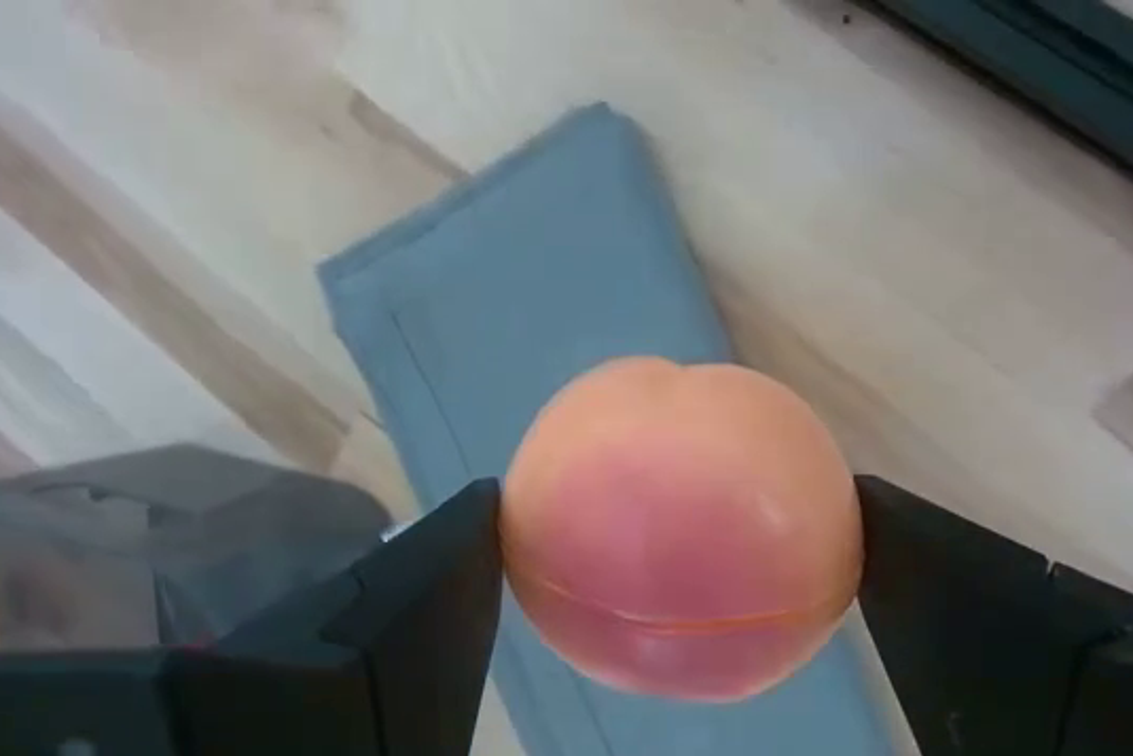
Camera depth of the blue cloth at <545, 318> relative to the peach-coloured toy fruit at <685, 555>: farther.
Vertical direction in the photo, the peach-coloured toy fruit at <685, 555> to the blue cloth at <545, 318>: up.
